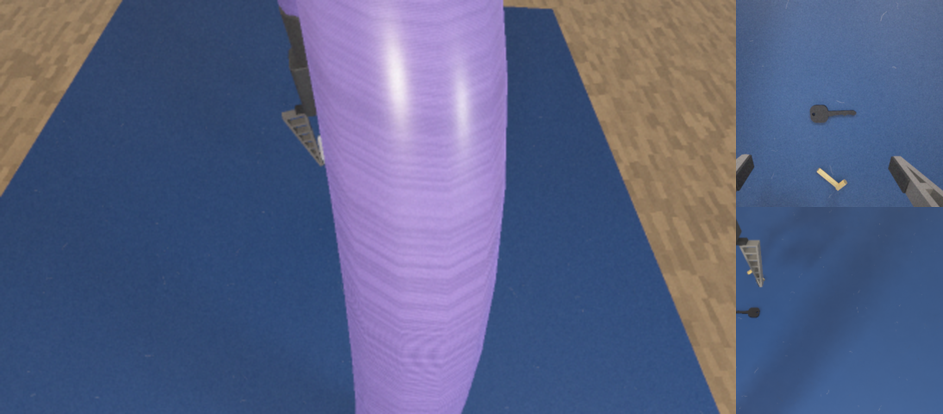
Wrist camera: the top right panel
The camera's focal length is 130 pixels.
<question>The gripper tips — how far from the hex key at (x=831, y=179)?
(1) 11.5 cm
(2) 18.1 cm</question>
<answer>1</answer>
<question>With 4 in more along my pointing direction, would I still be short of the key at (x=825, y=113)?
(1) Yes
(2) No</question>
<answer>2</answer>
